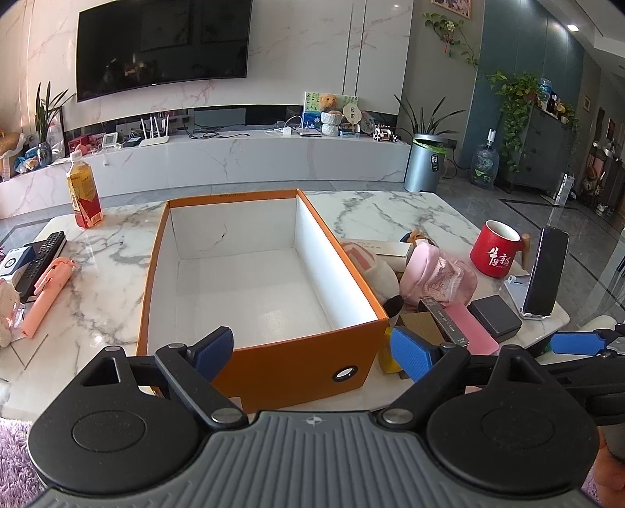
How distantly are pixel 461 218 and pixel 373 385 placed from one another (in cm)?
61.2

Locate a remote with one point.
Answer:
(41,258)

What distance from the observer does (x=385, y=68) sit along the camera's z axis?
1812 mm

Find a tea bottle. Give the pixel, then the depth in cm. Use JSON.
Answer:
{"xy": [84, 195], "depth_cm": 50.0}

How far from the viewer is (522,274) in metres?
0.547

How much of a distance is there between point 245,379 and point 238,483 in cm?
20.8

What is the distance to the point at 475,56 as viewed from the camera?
71.17 inches

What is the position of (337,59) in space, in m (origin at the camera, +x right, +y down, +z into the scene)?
(0.167, -1.429, 1.703)

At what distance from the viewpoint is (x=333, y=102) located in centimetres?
184.2

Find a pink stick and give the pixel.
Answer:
[47,297]

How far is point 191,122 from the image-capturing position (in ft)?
5.766

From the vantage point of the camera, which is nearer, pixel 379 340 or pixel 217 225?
pixel 379 340

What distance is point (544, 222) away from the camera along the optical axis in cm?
201.2

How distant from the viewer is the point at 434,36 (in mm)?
1698

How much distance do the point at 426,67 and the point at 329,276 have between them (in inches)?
92.86

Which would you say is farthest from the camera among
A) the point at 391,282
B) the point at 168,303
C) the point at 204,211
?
the point at 204,211

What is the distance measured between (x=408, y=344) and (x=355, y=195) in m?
0.707

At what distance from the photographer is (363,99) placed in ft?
6.337

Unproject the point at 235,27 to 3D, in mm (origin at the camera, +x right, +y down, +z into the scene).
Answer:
(-492, -1463, 1342)

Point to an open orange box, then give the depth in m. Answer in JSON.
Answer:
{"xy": [297, 367], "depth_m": 0.246}

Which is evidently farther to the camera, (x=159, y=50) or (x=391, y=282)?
(x=159, y=50)
